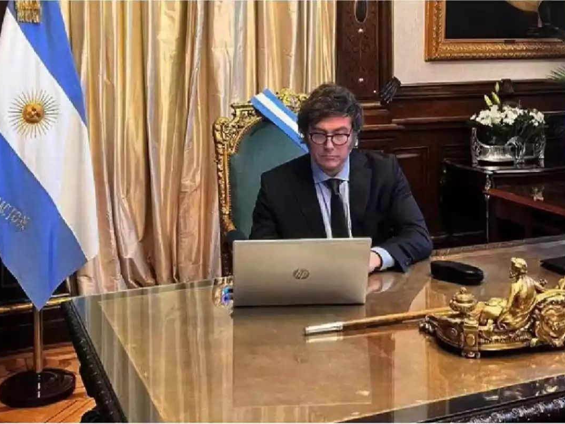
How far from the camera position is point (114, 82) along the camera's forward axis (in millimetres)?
3701

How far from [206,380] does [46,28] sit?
84.7 inches

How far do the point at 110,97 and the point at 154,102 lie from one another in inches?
8.3

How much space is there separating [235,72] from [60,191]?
1128 millimetres

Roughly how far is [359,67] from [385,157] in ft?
5.52

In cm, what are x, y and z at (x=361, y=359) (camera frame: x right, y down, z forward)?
(15, 28, 155)

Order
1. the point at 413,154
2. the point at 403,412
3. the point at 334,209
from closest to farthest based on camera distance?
the point at 403,412, the point at 334,209, the point at 413,154

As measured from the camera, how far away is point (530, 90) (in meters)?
4.76

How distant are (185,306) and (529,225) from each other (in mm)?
2064

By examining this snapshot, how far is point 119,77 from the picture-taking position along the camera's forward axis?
374cm

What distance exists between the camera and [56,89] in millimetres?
3186

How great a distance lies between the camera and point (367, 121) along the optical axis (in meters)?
4.29

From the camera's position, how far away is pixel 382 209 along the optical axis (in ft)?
8.50

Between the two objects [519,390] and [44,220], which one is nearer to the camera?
[519,390]

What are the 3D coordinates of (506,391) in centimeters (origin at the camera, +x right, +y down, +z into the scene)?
(38, 30, 138)

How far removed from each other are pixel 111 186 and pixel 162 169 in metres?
0.25

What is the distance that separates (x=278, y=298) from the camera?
184cm

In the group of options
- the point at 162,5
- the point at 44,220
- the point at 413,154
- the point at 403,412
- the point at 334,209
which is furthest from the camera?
the point at 413,154

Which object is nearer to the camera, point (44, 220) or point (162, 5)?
point (44, 220)

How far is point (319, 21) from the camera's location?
4.05 meters

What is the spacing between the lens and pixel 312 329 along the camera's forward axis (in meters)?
1.70

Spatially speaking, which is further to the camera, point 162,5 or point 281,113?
point 162,5

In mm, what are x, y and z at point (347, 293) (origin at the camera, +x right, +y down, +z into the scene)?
(145, 182, 1829)
